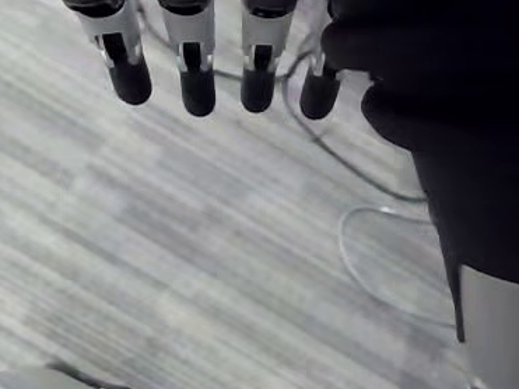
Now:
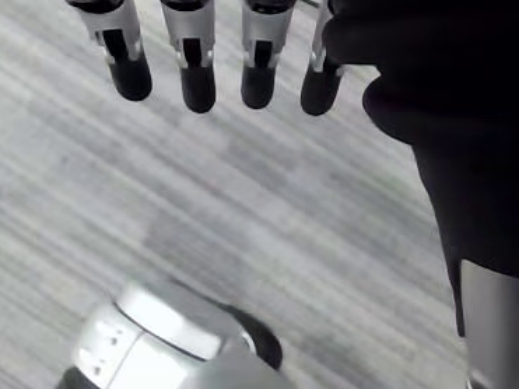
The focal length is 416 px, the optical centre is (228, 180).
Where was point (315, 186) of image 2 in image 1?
[218, 245]
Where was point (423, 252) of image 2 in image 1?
[328, 306]
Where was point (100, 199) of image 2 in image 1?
out of view
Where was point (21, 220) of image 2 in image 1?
out of view
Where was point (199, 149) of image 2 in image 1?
[93, 212]
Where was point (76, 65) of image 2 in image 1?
out of view
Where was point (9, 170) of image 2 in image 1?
out of view
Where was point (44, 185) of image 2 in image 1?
out of view
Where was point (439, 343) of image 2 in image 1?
out of view
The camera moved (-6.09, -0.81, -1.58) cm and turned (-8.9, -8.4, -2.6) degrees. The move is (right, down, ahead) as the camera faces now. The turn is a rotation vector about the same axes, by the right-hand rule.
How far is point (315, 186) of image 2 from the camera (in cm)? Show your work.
In image 1: (218, 245)
Lens distortion: small
With the camera's turn undone = (218, 245) rotated by (8.9, 8.4, 2.6) degrees = (278, 181)
Parallax in x = 278 − 315 = -37 px
Pixels from centre = 278 − 228 = 50 px
Depth = (focal length × move right − pixels from centre × move ahead) ÷ parallax = (416 × (-6.09) − 50 × (-1.58)) ÷ (-37) = (-2533.44 − (-79)) ÷ (-37) = -2454.44 ÷ (-37) = 66.3 cm
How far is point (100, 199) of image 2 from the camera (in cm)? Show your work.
In image 1: out of view, so can't triangulate
Estimated depth ≈ 58.9 cm
